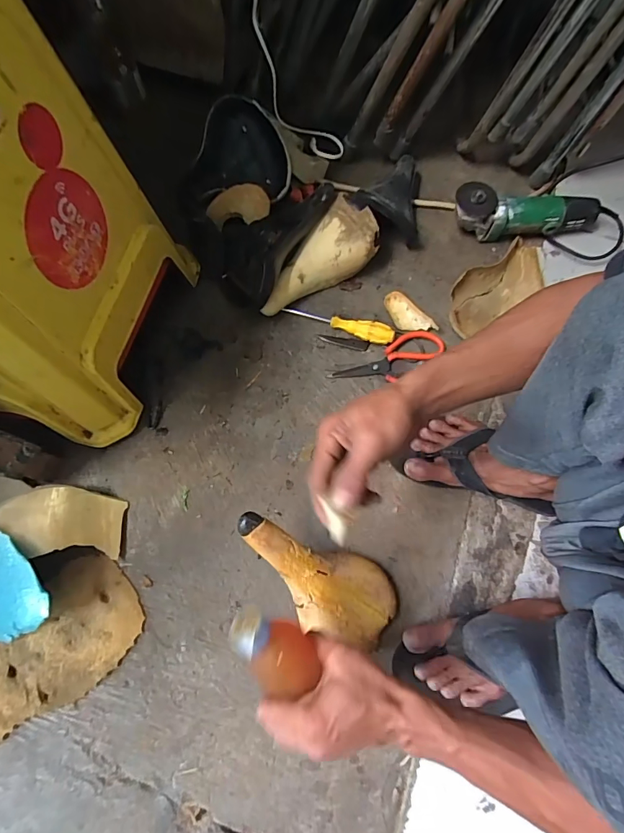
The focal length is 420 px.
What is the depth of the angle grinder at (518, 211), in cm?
76.5
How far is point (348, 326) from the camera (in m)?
0.697
